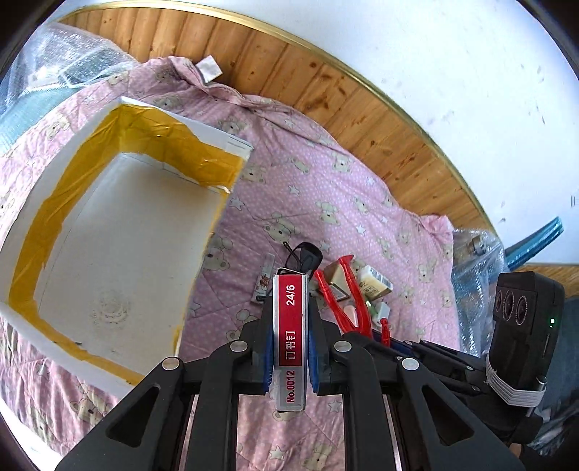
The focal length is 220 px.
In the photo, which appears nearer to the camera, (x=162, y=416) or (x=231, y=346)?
(x=162, y=416)

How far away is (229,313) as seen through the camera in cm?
28.2

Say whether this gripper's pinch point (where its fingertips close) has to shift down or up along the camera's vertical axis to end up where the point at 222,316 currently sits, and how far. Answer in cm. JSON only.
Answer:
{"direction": "down", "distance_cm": 6.1}

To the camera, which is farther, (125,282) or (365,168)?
(365,168)

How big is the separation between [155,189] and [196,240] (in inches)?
4.29

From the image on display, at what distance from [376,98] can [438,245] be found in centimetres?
50.9

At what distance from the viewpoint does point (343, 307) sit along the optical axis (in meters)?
0.38

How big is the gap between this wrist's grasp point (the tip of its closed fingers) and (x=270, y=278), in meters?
0.20

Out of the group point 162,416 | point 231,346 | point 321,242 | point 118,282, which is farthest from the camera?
point 321,242

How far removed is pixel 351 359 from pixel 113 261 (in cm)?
29.9

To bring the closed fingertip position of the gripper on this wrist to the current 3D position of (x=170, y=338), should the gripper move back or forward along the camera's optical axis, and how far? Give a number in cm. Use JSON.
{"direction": "forward", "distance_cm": 9.8}

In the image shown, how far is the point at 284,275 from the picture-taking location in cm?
9.2

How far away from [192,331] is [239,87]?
53.3 cm

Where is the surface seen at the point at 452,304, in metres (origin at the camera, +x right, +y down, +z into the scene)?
(0.533, 0.194, 0.563)

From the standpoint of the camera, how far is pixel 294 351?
0.09 meters

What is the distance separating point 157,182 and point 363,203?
0.45 meters

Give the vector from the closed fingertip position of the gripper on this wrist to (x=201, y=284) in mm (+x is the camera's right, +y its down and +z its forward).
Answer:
(-118, 19, 150)

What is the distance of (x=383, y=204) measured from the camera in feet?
1.87

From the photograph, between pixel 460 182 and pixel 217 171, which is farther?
pixel 460 182

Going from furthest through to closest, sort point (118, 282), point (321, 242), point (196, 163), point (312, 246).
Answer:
point (321, 242)
point (312, 246)
point (196, 163)
point (118, 282)

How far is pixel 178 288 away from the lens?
259mm

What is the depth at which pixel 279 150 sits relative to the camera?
17.41 inches

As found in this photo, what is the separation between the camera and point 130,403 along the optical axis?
42 millimetres

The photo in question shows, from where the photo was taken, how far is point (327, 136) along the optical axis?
505 millimetres

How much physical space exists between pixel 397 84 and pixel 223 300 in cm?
54.9

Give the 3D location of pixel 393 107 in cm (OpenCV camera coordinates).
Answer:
(24.1, -31.9, 40.2)

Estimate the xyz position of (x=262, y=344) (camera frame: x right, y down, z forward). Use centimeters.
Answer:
(-1.0, 3.8, 7.8)
